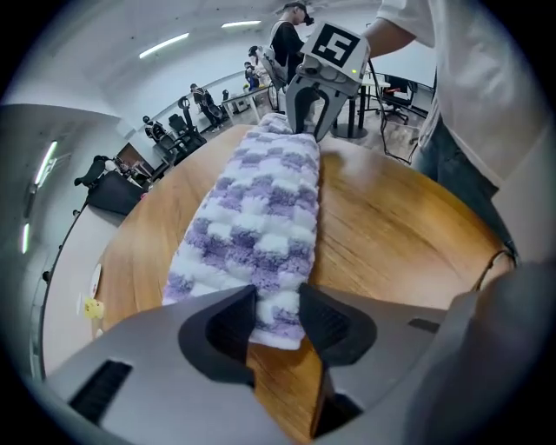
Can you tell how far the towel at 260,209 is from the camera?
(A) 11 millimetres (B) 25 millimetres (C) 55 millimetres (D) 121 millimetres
D
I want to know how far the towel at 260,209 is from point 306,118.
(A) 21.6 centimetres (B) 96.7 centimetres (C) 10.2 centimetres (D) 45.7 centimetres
A
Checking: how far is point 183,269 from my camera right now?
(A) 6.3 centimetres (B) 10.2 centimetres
B
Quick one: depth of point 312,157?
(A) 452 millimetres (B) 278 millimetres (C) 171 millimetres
C
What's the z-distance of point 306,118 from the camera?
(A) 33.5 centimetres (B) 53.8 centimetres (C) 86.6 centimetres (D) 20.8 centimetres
D
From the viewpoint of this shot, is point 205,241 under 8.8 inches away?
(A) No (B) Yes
B
